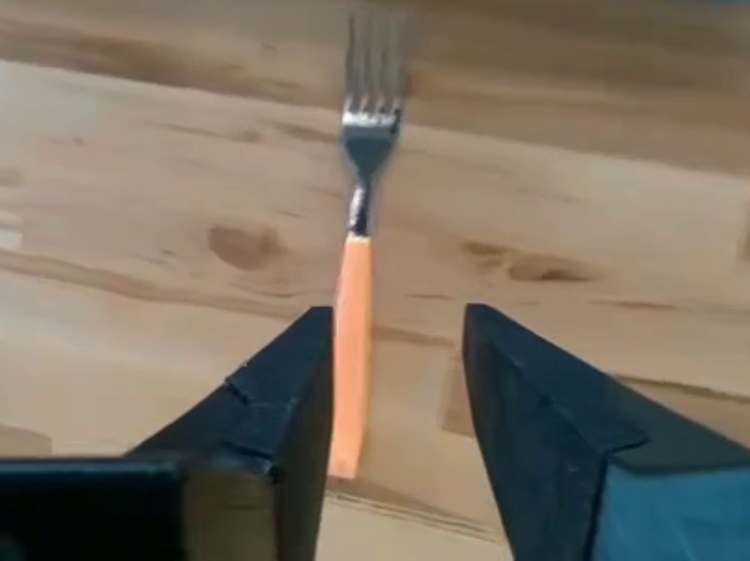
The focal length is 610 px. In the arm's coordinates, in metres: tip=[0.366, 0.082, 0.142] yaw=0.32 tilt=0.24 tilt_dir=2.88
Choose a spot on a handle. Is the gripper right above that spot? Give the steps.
Handle: pixel (352, 359)
Going straight down, the gripper lands at: (444, 189)
Error right in the picture ~ -0.038 m
Error up in the picture ~ -0.078 m
Picture right, in the arm's axes = (cos(yaw), sin(yaw)) = (cos(0.32), sin(0.32)) = (0.949, 0.315)
Picture up, in the arm's axes = (-sin(yaw), cos(yaw)) = (-0.315, 0.949)
Move = error right * picture right + error up * picture up = -0.038 * (0.949, 0.315) + (-0.078) * (-0.315, 0.949) = (-0.011, -0.086) m
Target = tip + move = (0.366, 0.082) + (-0.011, -0.086) = (0.355, -0.004) m
Distance to move = sqrt((-0.011)**2 + (-0.086)**2) = 0.087 m
Lined up (within 0.02 m)? 0.087 >= 0.02, so no
